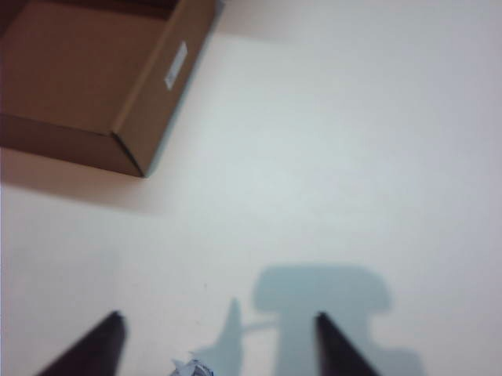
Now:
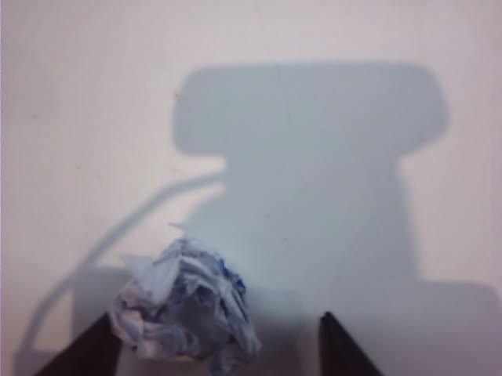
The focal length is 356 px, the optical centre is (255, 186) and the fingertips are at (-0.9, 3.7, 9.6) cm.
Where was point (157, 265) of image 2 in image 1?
[185, 367]
